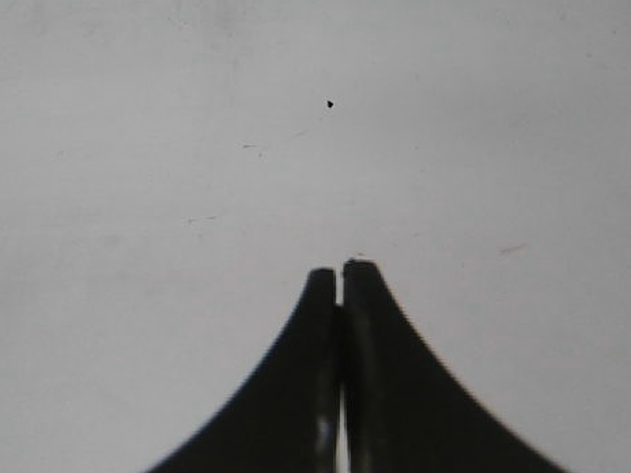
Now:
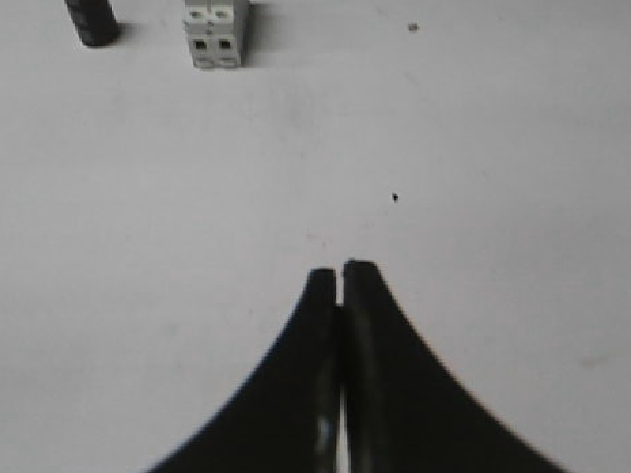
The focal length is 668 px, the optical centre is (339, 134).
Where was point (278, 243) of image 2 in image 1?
[215, 155]
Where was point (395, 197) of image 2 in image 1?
[329, 104]
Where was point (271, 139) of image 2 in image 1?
[203, 48]
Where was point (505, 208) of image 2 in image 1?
[436, 111]
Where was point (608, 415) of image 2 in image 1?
[524, 299]
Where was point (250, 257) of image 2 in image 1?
[188, 170]
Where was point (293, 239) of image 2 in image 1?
[229, 150]
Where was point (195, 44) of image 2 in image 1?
out of view
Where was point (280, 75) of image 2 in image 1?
out of view
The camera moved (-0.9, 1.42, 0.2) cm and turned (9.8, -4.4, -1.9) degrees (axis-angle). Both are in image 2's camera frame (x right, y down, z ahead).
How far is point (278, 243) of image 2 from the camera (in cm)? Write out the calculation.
In image 1: (215, 155)
Lens distortion: small
Corrected for the turn = (215, 155) rotated by (-9.8, 4.4, 1.9) degrees = (263, 267)
Parallax in y = 267 − 243 = 24 px
Pixels from centre = 267 − 134 = 133 px
Depth = (focal length × move down − pixels from centre × move ahead) / parallax = (668 × 1.42 − 133 × 0.2) / 24 = (948.56 − 26.6) / 24 = 921.96 / 24 = 38.4 cm
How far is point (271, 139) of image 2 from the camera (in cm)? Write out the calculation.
In image 1: (203, 48)
Lens distortion: small
Corrected for the turn = (203, 48) rotated by (-9.8, 4.4, 1.9) degrees = (258, 160)
Parallax in y = 160 − 139 = 21 px
Pixels from centre = 160 − 134 = 26 px
Depth = (focal length × move down − pixels from centre × move ahead) / parallax = (668 × 1.42 − 26 × 0.2) / 21 = (948.56 − 5.2) / 21 = 943.36 / 21 = 44.9 cm
